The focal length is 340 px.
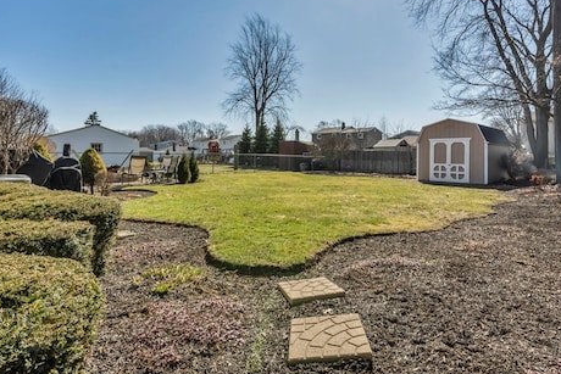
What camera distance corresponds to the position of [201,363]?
222cm

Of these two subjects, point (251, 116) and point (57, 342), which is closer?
point (57, 342)

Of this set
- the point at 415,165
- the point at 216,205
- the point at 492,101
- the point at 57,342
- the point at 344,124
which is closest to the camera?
the point at 57,342

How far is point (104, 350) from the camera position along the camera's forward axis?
238 cm

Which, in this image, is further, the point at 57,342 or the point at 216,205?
the point at 216,205

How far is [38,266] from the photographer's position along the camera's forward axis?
1.73 meters

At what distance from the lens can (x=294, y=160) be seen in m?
23.2

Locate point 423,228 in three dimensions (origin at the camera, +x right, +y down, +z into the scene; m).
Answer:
(2.43, 0.68, 5.60)

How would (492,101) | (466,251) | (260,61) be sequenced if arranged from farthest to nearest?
(260,61) → (492,101) → (466,251)

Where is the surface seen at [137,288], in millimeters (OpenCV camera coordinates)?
(-1356, 954, 3424)

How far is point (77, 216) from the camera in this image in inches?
121

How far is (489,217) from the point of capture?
6588 millimetres

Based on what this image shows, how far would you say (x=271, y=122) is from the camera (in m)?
29.8

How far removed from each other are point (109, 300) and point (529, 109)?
824 inches

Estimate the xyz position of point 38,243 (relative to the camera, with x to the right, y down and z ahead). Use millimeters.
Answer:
(-1482, 335, 2229)

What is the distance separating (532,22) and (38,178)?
2040 centimetres

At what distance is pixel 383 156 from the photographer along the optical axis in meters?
19.5

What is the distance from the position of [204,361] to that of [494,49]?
16.2 metres

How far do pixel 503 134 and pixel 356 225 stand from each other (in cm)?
1391

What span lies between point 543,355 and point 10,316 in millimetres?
2758

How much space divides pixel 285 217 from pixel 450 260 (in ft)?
10.2

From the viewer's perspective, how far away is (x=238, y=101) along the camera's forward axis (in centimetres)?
3038

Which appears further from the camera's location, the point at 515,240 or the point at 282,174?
the point at 282,174
